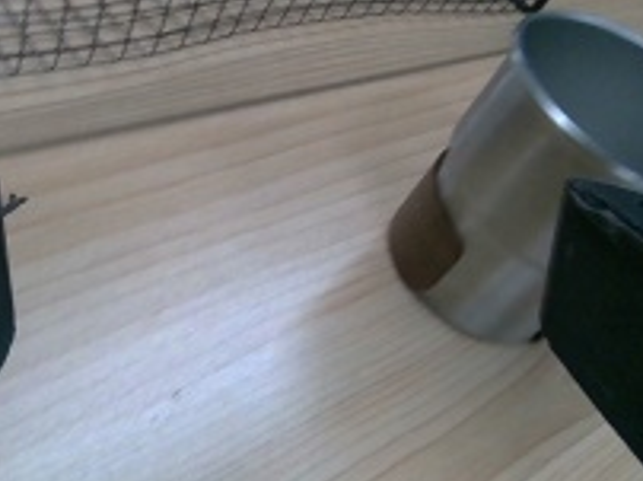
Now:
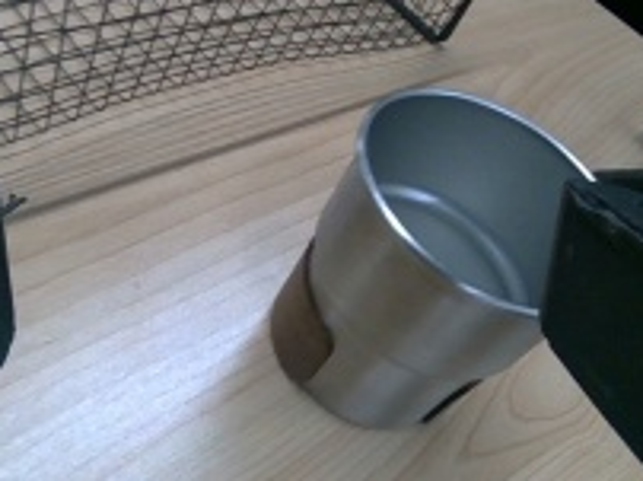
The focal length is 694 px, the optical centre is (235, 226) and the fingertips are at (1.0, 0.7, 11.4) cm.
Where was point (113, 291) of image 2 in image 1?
[244, 196]
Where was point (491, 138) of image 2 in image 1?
[629, 68]
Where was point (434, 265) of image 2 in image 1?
[592, 153]
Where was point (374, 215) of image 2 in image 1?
[532, 112]
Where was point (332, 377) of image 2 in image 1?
[456, 282]
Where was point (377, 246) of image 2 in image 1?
[531, 142]
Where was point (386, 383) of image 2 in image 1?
[512, 286]
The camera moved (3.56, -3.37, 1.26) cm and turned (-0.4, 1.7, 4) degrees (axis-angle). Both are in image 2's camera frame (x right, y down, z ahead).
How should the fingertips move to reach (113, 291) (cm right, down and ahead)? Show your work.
Same point in image 1: (244, 196)
Lens distortion: small
With the camera's turn undone = (244, 196) rotated by (0.4, -1.7, -4) degrees = (221, 191)
Parallax in x = 221 - 113 = 108 px
Pixels from centre = 221 - 235 = -14 px
Depth = (focal length * move right - pixels from centre * move ahead) / parallax = (694 * 3.56 - (-14) * 1.26) / 108 = (2470.64 - (-17.64)) / 108 = 2488.28 / 108 = 23.0 cm
Right of the camera = (x - centre x) * depth / focal length = (113 - 235) * 23.0 / 694 = -4.0 cm
Down from the camera = (y - centre y) * depth / focal length = (291 - 226) * 23.0 / 694 = 2.2 cm
From the fingertips = (right, down, depth) - fingertips = (-4.0, 2.2, 23.0) - (1.0, 0.7, 11.4) = (-5.0, 1.5, 11.6) cm
Between the fingers? no
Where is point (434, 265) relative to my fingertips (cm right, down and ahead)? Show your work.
Same point in image 1: (592, 153)
Lens distortion: small
With the camera's turn undone = (592, 153) rotated by (0.4, -1.7, -4) degrees = (561, 126)
Parallax in y = 126 - 265 = -139 px
Pixels from centre = 126 - 226 = -100 px
Depth = (focal length * move down - pixels from centre * move ahead) / parallax = (694 * (-3.37) - (-100) * 1.26) / (-139) = (-2338.78 - (-126)) / (-139) = -2212.78 / (-139) = 15.9 cm
Right of the camera = (x - centre x) * depth / focal length = (434 - 235) * 15.9 / 694 = 4.6 cm
Down from the camera = (y - centre y) * depth / focal length = (265 - 226) * 15.9 / 694 = 0.9 cm
From the fingertips = (right, down, depth) - fingertips = (4.6, 0.9, 15.9) - (1.0, 0.7, 11.4) = (3.6, 0.2, 4.5) cm
Between the fingers? no
